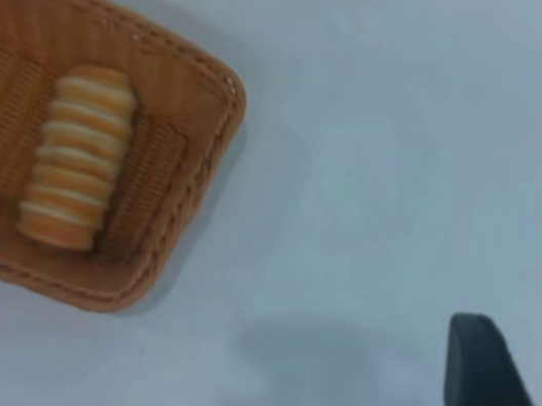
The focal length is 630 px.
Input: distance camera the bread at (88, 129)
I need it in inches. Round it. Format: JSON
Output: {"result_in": 19}
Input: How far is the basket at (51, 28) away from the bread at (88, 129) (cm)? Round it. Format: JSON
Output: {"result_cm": 9}
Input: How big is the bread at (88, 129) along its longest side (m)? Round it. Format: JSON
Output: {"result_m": 0.14}
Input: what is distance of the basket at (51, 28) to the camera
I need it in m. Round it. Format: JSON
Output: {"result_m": 0.49}
